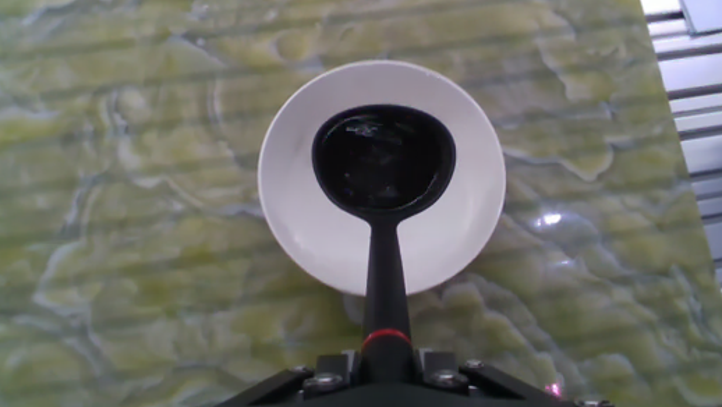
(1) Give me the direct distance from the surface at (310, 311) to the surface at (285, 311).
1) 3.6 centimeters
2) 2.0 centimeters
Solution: 2
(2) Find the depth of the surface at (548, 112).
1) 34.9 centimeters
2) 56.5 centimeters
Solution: 2
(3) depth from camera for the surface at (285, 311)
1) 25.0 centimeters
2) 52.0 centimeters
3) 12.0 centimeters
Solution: 2
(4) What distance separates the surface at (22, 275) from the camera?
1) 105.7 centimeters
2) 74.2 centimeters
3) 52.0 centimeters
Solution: 3
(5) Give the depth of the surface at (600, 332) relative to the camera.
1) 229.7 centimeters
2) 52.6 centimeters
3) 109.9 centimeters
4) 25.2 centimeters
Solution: 2
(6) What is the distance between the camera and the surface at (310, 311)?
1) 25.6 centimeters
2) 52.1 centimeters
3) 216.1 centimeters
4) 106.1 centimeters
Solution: 2
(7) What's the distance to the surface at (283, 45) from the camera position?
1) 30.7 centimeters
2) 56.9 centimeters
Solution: 2
